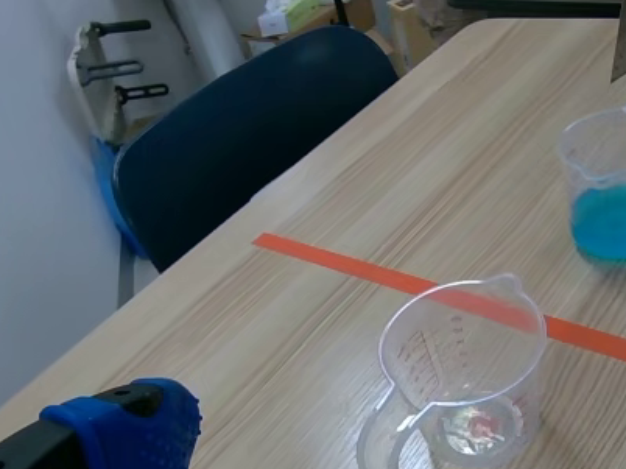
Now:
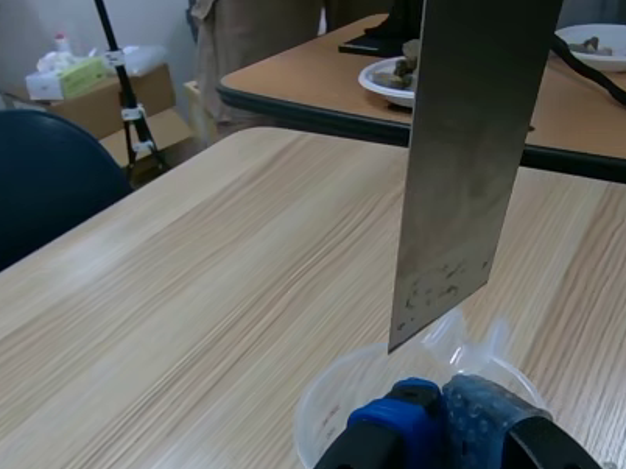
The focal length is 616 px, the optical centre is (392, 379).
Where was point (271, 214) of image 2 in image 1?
[504, 78]
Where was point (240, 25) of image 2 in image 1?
out of view
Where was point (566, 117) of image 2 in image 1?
out of view
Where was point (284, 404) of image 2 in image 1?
[530, 181]
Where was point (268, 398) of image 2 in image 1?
[520, 178]
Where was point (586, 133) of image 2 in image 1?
out of view
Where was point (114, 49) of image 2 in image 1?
out of view
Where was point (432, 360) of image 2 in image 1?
out of view
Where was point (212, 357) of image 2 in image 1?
[481, 162]
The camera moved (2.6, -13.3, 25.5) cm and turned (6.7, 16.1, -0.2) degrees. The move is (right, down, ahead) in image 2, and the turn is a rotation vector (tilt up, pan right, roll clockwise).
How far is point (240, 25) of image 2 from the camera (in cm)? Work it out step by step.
In image 1: out of view, so can't triangulate
Estimated depth ≈ 102.8 cm
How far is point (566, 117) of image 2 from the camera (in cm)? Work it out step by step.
In image 1: out of view, so can't triangulate
Estimated depth ≈ 65.4 cm
